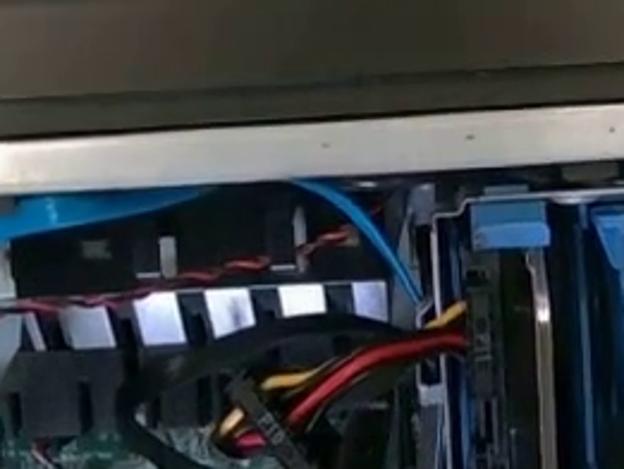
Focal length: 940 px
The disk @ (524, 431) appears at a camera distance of 21 centimetres.
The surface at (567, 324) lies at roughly 24 centimetres from the camera.
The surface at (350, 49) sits 18 centimetres from the camera.
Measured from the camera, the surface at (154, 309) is 27 centimetres away.
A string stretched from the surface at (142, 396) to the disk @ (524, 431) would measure 11 centimetres.
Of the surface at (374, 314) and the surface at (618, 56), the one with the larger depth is the surface at (374, 314).
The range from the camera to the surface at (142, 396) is 28 centimetres.
